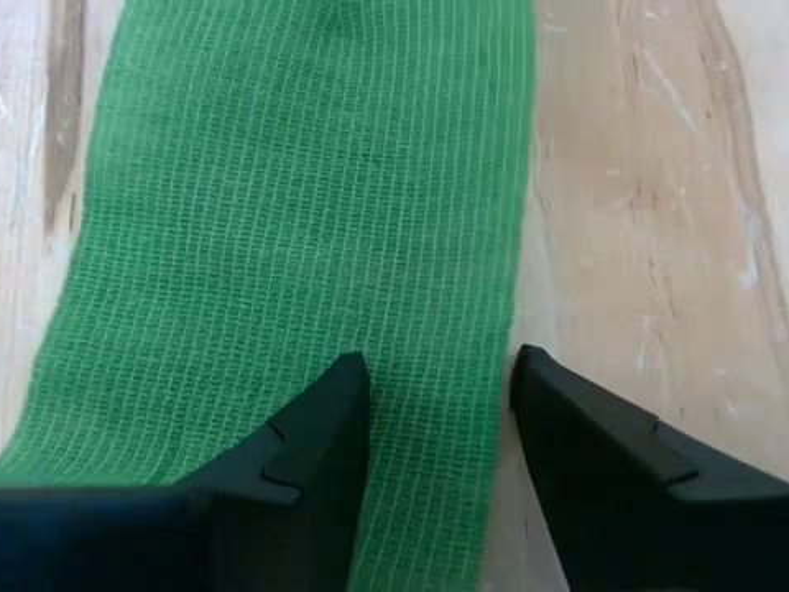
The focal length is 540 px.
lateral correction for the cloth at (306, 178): left
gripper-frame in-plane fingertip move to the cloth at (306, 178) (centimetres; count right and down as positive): -3, -4
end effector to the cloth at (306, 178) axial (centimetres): 3
